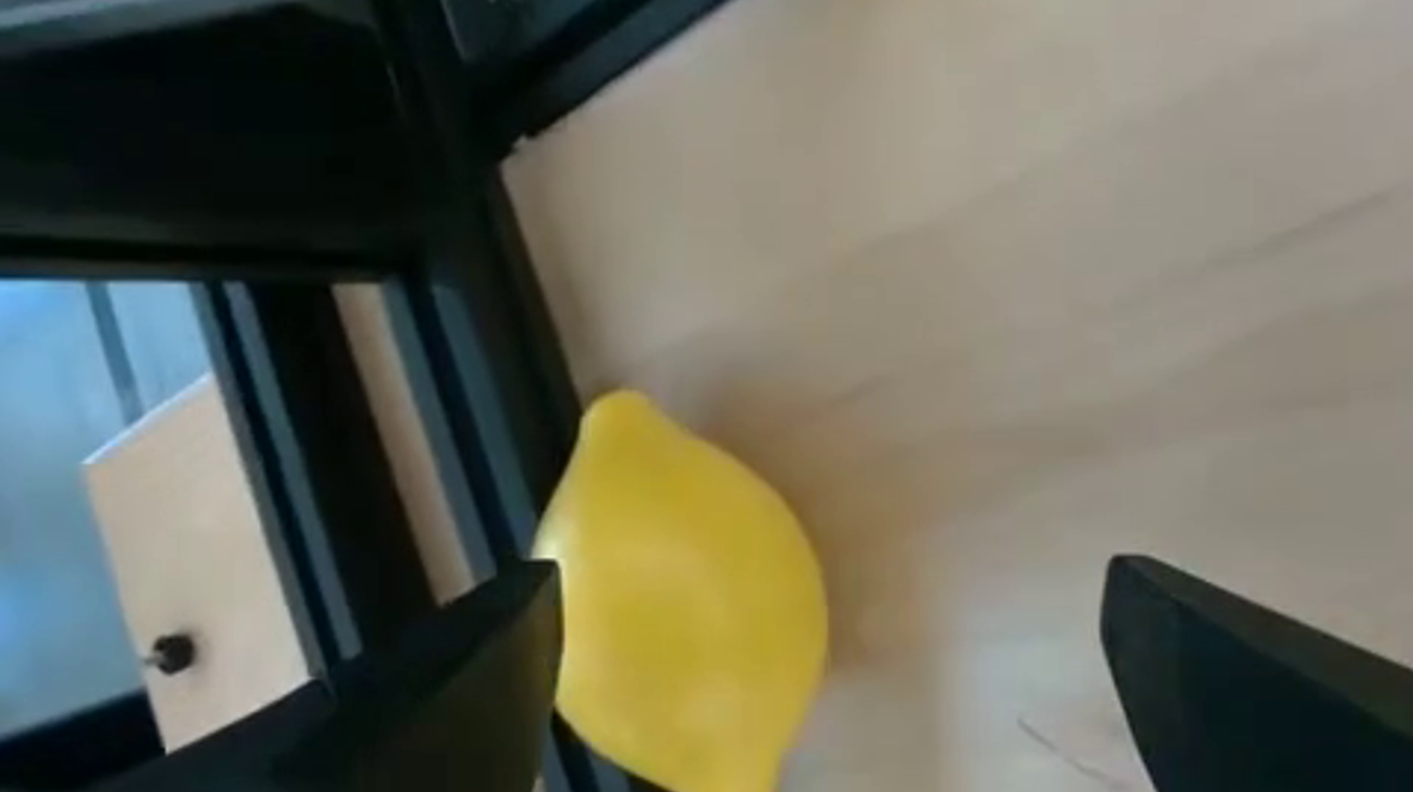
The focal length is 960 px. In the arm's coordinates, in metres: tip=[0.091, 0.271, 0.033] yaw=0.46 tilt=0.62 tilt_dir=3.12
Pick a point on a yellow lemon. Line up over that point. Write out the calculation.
Yellow lemon: at (672, 645)
Going straight down, the gripper lands at: (953, 537)
Error right in the image ≈ -0.028 m
Error up in the image ≈ -0.013 m
Image right, in the arm's axes = (cos(yaw), sin(yaw)) = (cos(0.46), sin(0.46)) = (0.896, 0.444)
Image up, in the arm's axes = (-sin(yaw), cos(yaw)) = (-0.444, 0.896)
Move = error right × image right + error up × image up = -0.028 × (0.896, 0.444) + (-0.013) × (-0.444, 0.896) = (-0.019, -0.024) m
New position = tip + move = (0.091, 0.271) + (-0.019, -0.024) = (0.072, 0.247) m
Distance to move = √((-0.019)² + (-0.024)²) = 0.031 m
Lined up before the move (within 0.02 m)? 0.031 ≥ 0.02, so no
